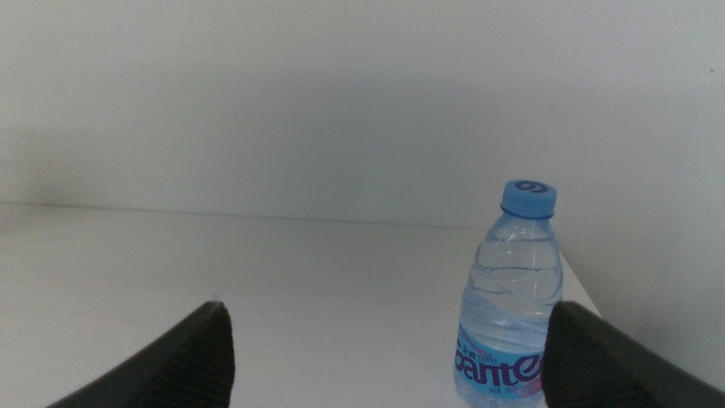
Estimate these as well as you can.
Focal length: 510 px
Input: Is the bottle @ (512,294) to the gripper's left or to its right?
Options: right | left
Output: right
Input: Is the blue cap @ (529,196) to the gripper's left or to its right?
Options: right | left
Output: right
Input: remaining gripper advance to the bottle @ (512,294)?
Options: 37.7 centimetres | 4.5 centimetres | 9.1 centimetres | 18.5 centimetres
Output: 18.5 centimetres
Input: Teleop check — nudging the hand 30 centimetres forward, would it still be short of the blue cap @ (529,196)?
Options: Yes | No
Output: No
